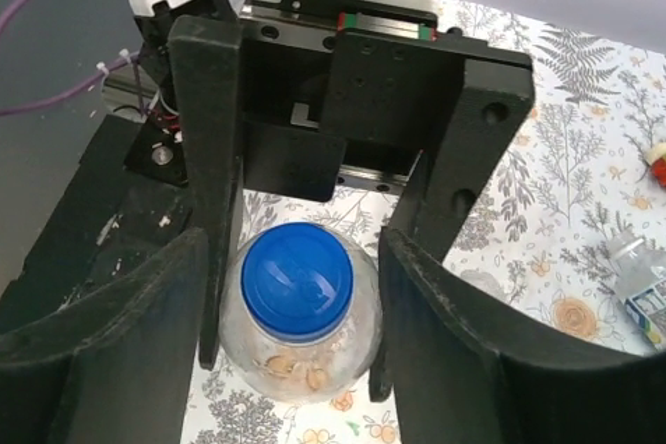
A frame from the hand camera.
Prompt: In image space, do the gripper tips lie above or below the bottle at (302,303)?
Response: The gripper tips appear above the bottle at (302,303) in the picture.

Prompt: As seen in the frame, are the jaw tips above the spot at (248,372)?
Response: Yes.

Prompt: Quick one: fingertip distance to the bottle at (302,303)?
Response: About 0.019 metres straight-line.

